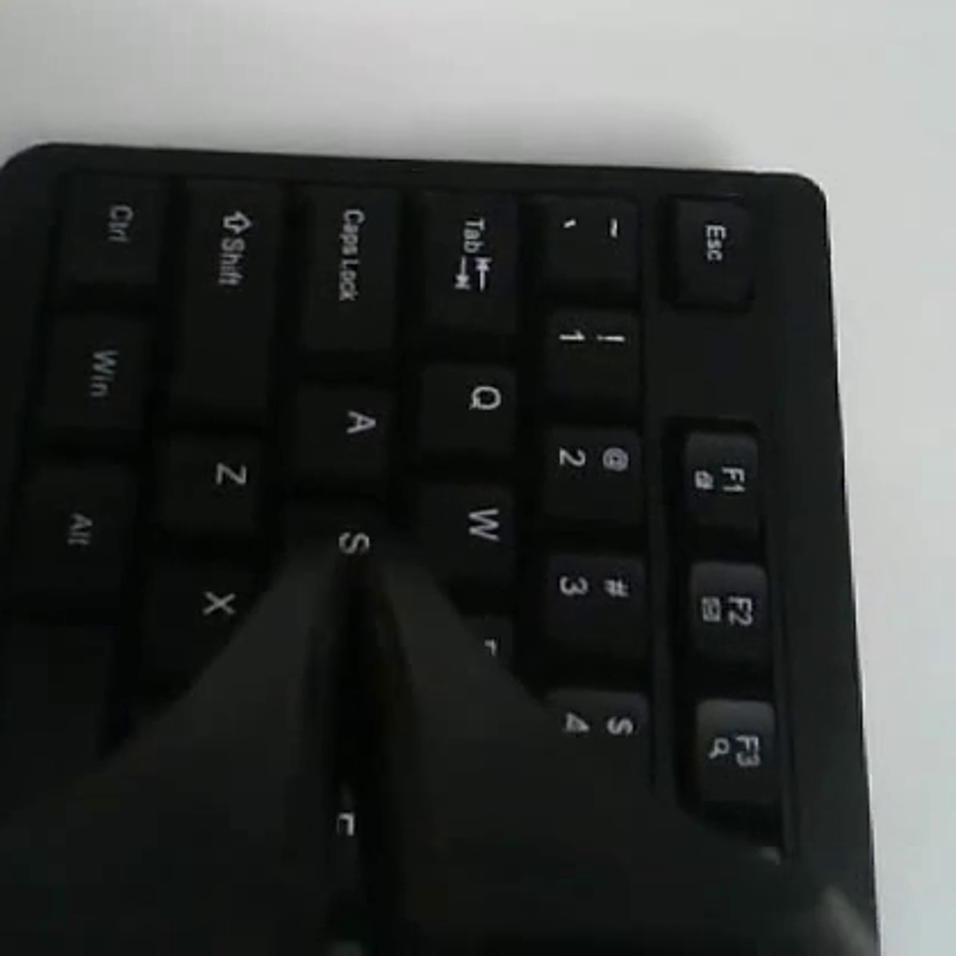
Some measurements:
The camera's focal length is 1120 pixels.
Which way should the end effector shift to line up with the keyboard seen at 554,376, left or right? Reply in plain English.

The answer is right.

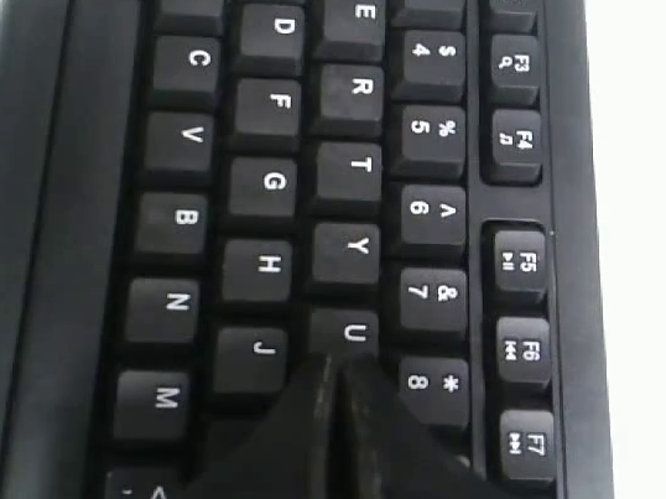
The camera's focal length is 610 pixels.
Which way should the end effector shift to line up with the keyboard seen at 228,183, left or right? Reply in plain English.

The answer is left.

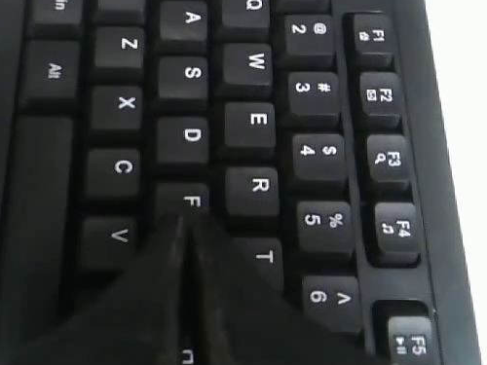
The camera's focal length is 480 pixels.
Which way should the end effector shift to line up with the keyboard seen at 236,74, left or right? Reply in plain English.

The answer is right.

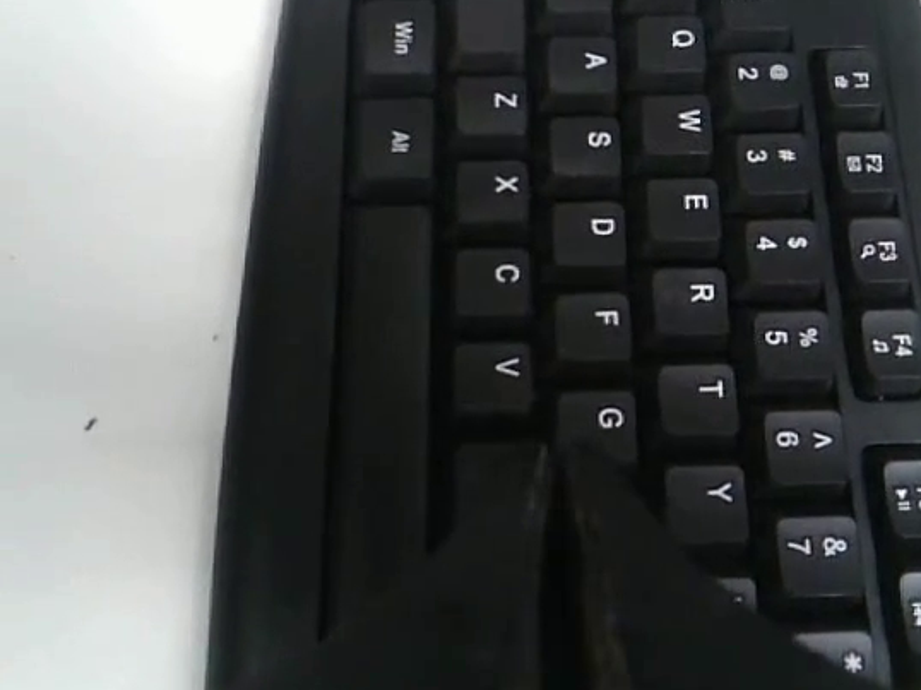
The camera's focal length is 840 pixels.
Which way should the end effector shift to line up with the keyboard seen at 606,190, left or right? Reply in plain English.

The answer is right.

